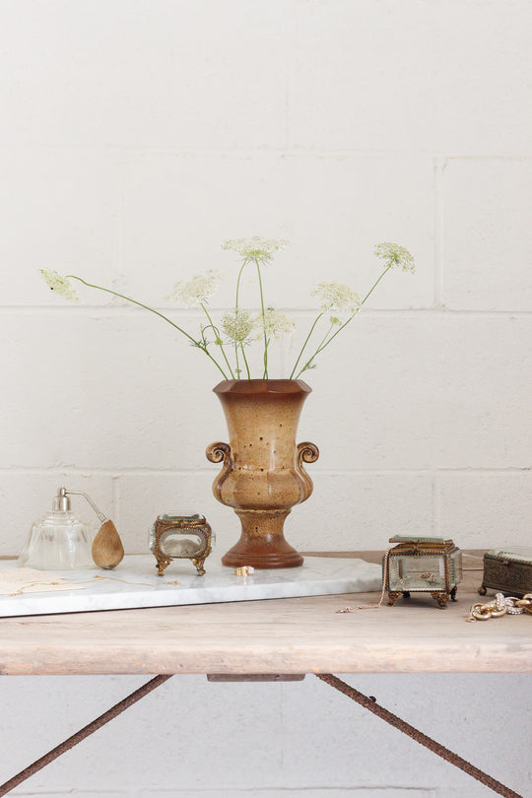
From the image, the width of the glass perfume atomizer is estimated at 0.1 m.
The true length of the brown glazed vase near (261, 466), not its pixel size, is 0.2 m.
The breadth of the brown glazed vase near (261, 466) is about 0.1 m.
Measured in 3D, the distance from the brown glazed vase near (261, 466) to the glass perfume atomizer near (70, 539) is 0.2 m.
